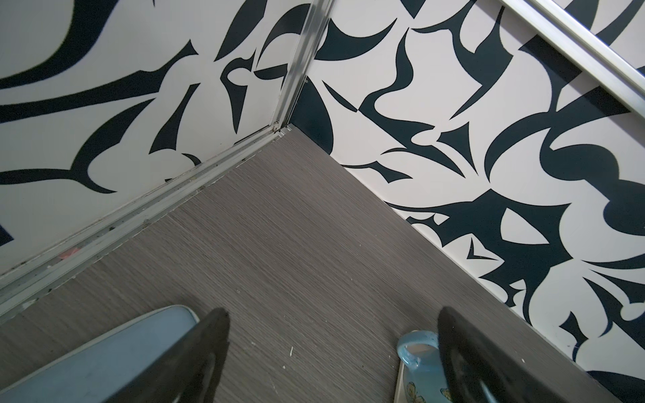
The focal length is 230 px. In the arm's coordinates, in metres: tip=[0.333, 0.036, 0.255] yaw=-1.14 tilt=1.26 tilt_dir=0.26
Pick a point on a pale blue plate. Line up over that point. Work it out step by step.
Pale blue plate: pixel (104, 359)
Spot straight below the gripper: (225, 384)
Error right in the picture ≈ -0.109 m
Error up in the picture ≈ 0.009 m
Picture right, in the arm's axes = (cos(yaw), sin(yaw)) = (cos(-1.14), sin(-1.14)) = (0.418, -0.909)
Picture up, in the arm's axes = (-sin(yaw), cos(yaw)) = (0.909, 0.418)
Move = error right × picture right + error up × picture up = -0.109 × (0.418, -0.909) + 0.009 × (0.909, 0.418) = (-0.037, 0.103) m
Goal = tip + move = (0.333, 0.036) + (-0.037, 0.103) = (0.296, 0.139) m
Distance to move = √((-0.037)² + 0.103²) = 0.109 m
Lined up before the move (within 0.02 m)? 0.109 ≥ 0.02, so no
